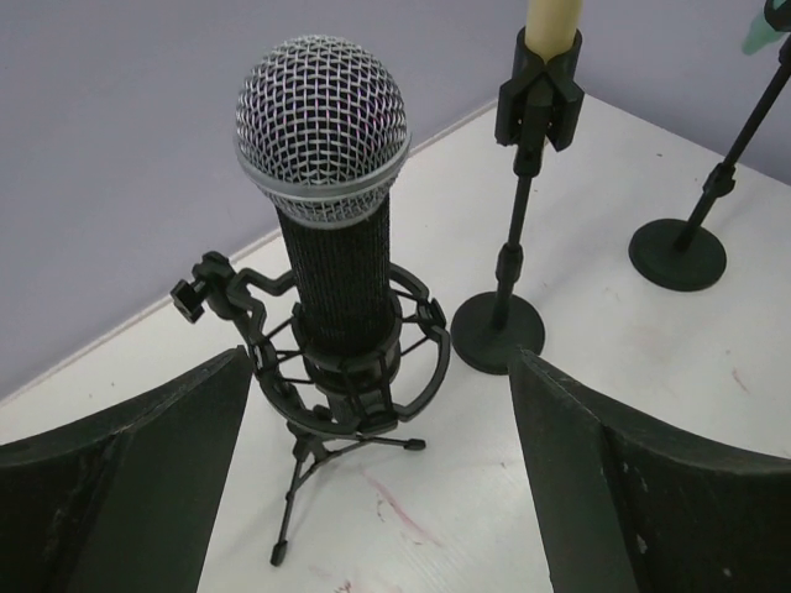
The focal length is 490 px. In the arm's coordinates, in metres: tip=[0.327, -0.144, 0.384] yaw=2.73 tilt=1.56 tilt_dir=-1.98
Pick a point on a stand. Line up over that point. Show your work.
Stand: pixel (539, 105)
Spot straight below the gripper: (426, 580)
Gap right in the picture ≈ 0.091 m
Gap up in the picture ≈ 0.207 m
Picture right, in the arm's axes = (cos(yaw), sin(yaw)) = (cos(2.73), sin(2.73)) = (-0.916, 0.400)
Picture up, in the arm's axes = (-sin(yaw), cos(yaw)) = (-0.400, -0.916)
Move = gap right × picture right + gap up × picture up = 0.091 × (-0.916, 0.400) + 0.207 × (-0.400, -0.916) = (-0.166, -0.153) m
New position = tip + move = (0.327, -0.144) + (-0.166, -0.153) = (0.161, -0.297) m
Length of the move = √((-0.166)² + (-0.153)²) = 0.226 m
Lined up to begin with (within 0.02 m)? 0.226 ≥ 0.02, so no
